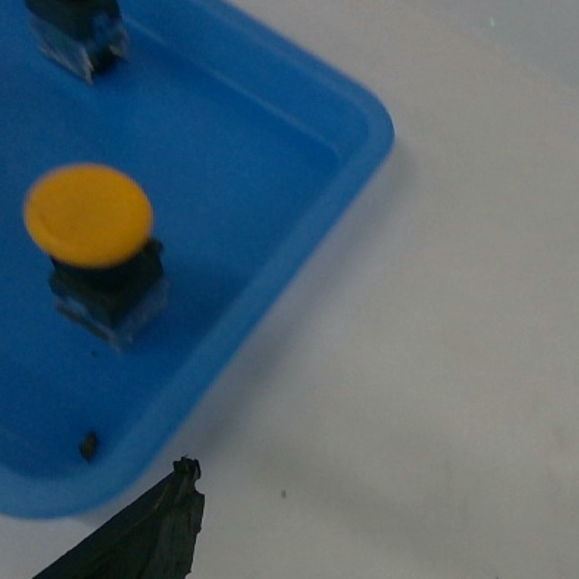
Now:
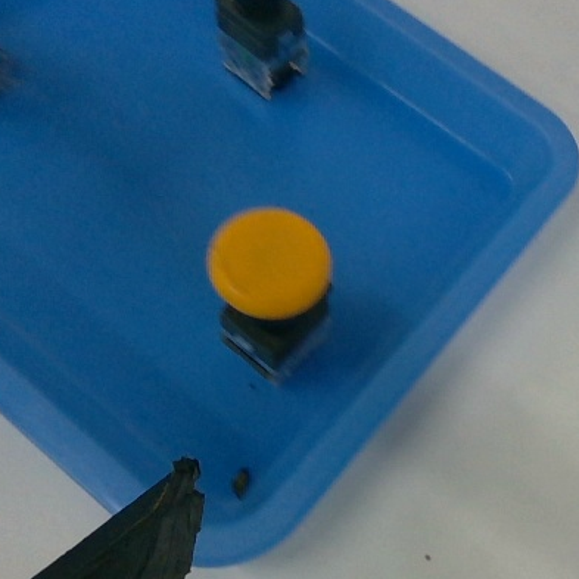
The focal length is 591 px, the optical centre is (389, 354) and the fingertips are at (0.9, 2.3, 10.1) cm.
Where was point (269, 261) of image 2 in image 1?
[89, 214]
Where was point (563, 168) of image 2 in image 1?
[378, 136]
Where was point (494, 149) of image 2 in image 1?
[317, 123]
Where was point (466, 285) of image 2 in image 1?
[293, 241]
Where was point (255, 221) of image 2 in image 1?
[71, 177]
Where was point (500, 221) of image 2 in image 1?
[326, 187]
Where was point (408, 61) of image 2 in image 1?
[228, 43]
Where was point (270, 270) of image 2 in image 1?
[89, 219]
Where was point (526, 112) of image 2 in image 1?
[342, 88]
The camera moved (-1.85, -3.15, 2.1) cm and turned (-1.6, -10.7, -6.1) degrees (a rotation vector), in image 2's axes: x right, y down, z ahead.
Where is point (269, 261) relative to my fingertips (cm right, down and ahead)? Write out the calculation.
In image 1: (89, 214)
Lens distortion: small
Without the rotation = (89, 214) rotated by (1.6, 10.7, 6.1) degrees = (231, 183)
Shift in y = 183 - 261 = -78 px
Pixels from centre = 183 - 354 = -171 px
Depth = (focal length * move down - pixels from centre * move ahead) / shift = (591 * (-3.15) - (-171) * 2.1) / (-78) = (-1861.65 - (-359.1)) / (-78) = -1502.55 / (-78) = 19.3 cm
Right of the camera = (x - centre x) * depth / focal length = (269 - 389) * 19.3 / 591 = -3.9 cm
Down from the camera = (y - centre y) * depth / focal length = (261 - 354) * 19.3 / 591 = -3.0 cm
Offset = (right, down, depth) - fingertips = (-3.9, -3.0, 19.3) - (0.9, 2.3, 10.1) = (-4.8, -5.3, 9.2) cm
Between the fingers? no
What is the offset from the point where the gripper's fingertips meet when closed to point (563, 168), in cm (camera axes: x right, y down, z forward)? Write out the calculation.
In image 1: (378, 136)
Lens distortion: small
Without the rotation = (378, 136) rotated by (1.6, 10.7, 6.1) degrees = (515, 119)
Shift in y = 119 - 168 = -49 px
Pixels from centre = 119 - 354 = -235 px
Depth = (focal length * move down - pixels from centre * move ahead) / shift = (591 * (-3.15) - (-235) * 2.1) / (-49) = (-1861.65 - (-493.5)) / (-49) = -1368.15 / (-49) = 27.9 cm
Right of the camera = (x - centre x) * depth / focal length = (563 - 389) * 27.9 / 591 = 8.2 cm
Down from the camera = (y - centre y) * depth / focal length = (168 - 354) * 27.9 / 591 = -8.8 cm
Offset = (right, down, depth) - fingertips = (8.2, -8.8, 27.9) - (0.9, 2.3, 10.1) = (7.3, -11.1, 17.8) cm
Between the fingers? no
